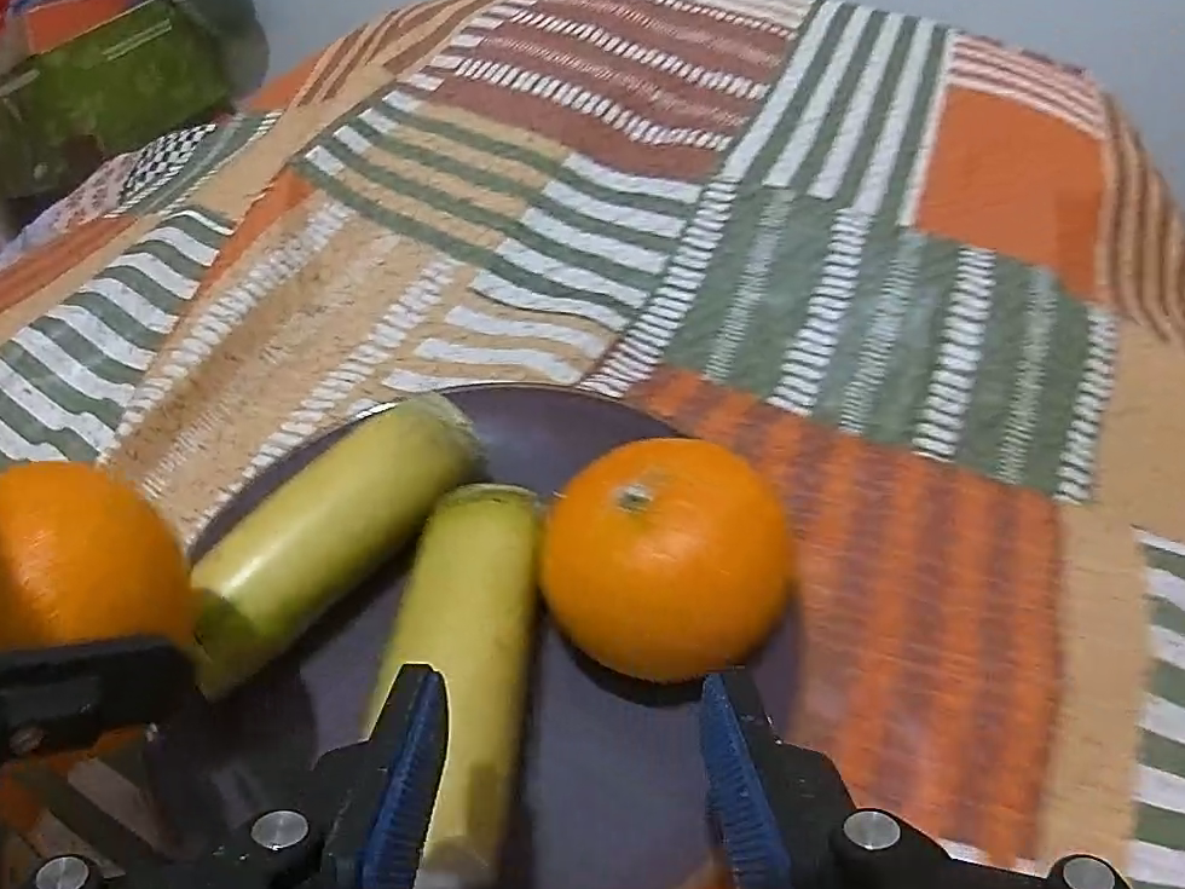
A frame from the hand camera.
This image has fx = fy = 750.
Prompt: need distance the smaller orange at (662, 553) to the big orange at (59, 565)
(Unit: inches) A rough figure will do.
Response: 5 inches

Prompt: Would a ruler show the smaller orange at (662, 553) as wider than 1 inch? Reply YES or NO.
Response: YES

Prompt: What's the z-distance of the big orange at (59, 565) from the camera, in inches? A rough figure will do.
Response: 4 inches

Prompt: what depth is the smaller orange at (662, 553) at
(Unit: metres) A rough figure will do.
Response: 0.17 metres

